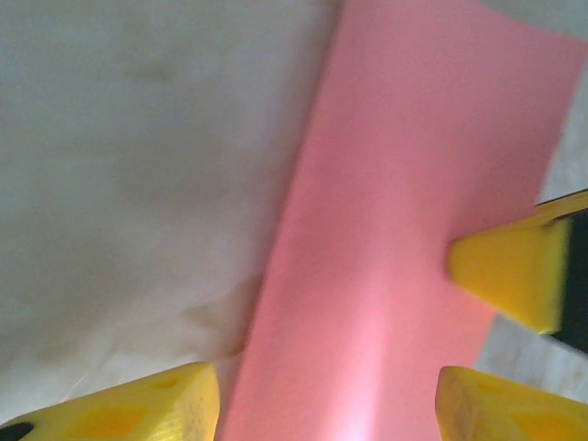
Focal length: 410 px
**Question:** Is the pink paper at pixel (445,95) found on the right side of the jaws from the camera's view?
**Answer:** Yes.

**Question:** Should the arm shift up or down, in the image from its camera, to be aimed at the pink paper?
**Answer:** Up.

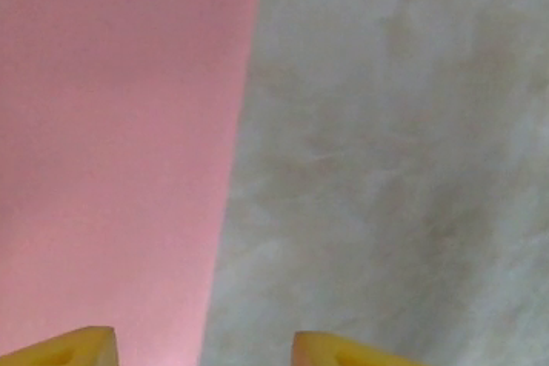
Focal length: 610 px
**Question:** Is the pink paper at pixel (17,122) found on the right side of the jaws from the camera's view?
**Answer:** No.

**Question:** Should the arm shift up or down, in the image from its camera, to be aimed at the pink paper?
**Answer:** Up.

